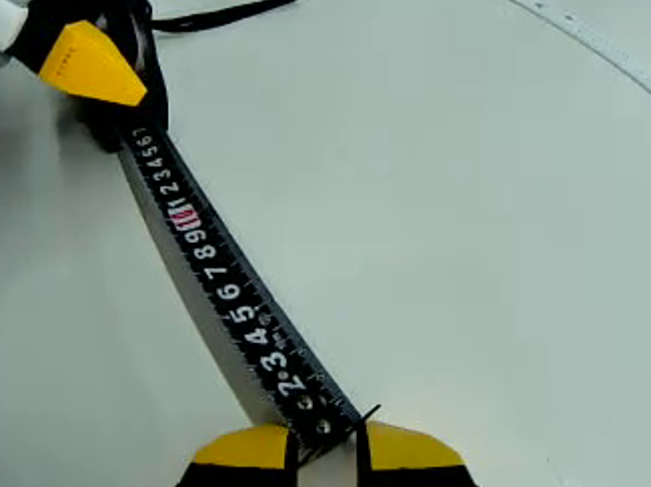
Depth to the spot at (53, 407), please. (in centimeters) Return JSON.
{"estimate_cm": 12.3}
The spot at (87, 251) to the spot at (267, 359), how far (centimeters)? Return JSON.
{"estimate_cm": 9.7}
Say which is nearer to the lens: the spot at (87, 251) or the spot at (633, 453). Return JSON.
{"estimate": "spot at (633, 453)"}
